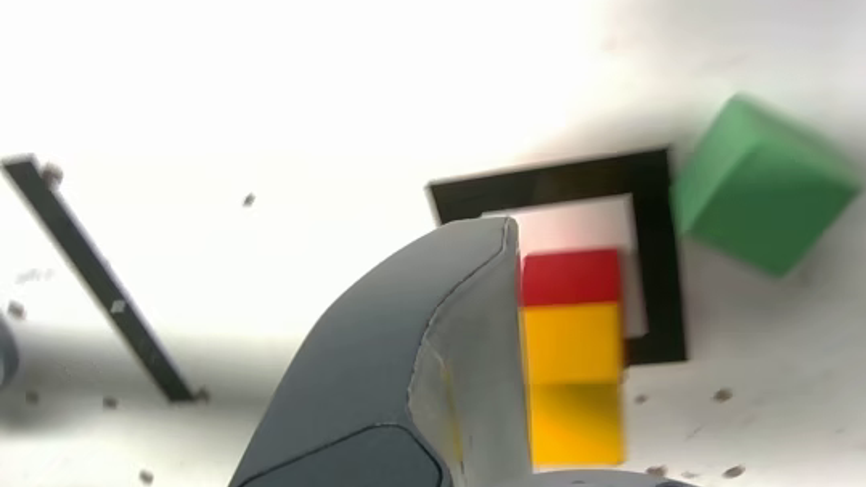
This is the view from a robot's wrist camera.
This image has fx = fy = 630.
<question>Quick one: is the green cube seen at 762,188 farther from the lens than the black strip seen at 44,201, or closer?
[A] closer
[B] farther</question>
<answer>A</answer>
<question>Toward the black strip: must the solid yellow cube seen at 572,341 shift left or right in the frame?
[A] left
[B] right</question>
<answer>A</answer>
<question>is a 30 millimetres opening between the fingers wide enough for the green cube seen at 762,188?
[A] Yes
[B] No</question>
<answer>B</answer>
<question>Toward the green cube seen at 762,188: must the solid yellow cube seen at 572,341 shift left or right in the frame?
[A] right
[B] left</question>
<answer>A</answer>
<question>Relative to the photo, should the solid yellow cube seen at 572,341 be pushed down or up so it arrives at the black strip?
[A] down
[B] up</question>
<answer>B</answer>
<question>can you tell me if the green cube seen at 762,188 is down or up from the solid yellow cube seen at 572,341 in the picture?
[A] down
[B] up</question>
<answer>B</answer>
